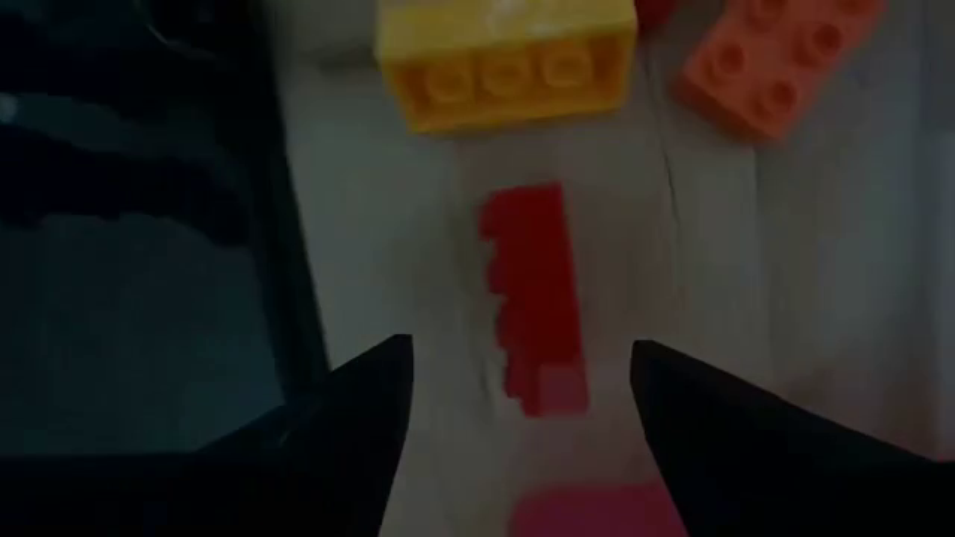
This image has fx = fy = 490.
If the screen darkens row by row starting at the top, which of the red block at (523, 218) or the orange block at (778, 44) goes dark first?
the orange block
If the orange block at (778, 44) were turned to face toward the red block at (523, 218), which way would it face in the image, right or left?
left
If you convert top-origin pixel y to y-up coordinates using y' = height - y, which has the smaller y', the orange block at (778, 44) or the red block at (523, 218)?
the red block
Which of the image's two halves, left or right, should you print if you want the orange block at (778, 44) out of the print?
left
